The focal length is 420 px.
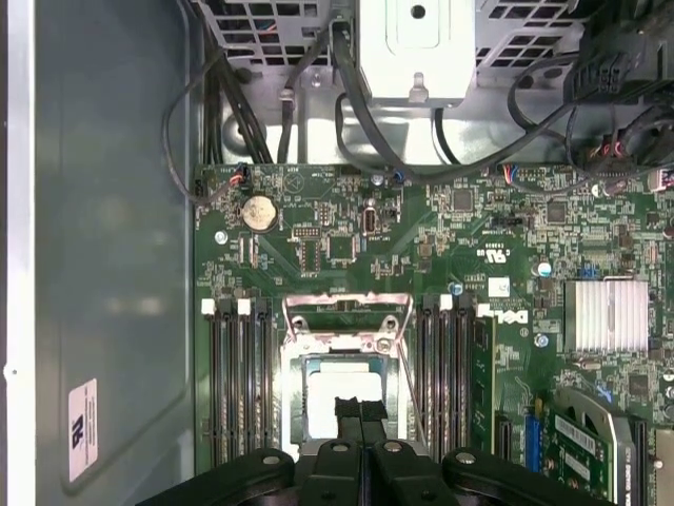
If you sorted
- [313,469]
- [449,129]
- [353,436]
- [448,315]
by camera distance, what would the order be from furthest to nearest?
1. [449,129]
2. [448,315]
3. [353,436]
4. [313,469]

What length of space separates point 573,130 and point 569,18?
0.081 metres

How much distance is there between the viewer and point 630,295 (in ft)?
0.819

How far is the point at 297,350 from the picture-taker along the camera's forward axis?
9.91 inches

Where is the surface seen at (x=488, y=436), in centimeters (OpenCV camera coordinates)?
(8.3, 9.8, 22.8)

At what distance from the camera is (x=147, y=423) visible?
19.6 centimetres

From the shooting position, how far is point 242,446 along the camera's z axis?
9.99 inches

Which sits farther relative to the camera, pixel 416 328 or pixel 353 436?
pixel 416 328

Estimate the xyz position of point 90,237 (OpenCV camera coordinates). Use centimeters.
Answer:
(-8.9, -0.7, 14.9)

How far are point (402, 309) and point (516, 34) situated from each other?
166 millimetres

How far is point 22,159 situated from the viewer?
0.107m

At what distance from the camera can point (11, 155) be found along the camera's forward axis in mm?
107

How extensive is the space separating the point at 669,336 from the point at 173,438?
11.95 inches

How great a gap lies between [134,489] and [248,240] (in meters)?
0.139

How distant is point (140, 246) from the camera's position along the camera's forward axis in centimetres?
18.9

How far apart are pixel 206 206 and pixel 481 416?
0.671 feet

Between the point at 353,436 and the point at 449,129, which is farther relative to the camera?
the point at 449,129

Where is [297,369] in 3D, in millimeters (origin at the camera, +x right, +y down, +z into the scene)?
(-24, 68, 253)

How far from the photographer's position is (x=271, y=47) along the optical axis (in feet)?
0.784

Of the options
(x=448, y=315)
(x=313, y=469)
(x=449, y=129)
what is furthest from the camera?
(x=449, y=129)

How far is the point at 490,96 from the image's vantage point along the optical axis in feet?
0.888

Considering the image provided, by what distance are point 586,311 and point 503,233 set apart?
0.068m

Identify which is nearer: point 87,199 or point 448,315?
point 87,199
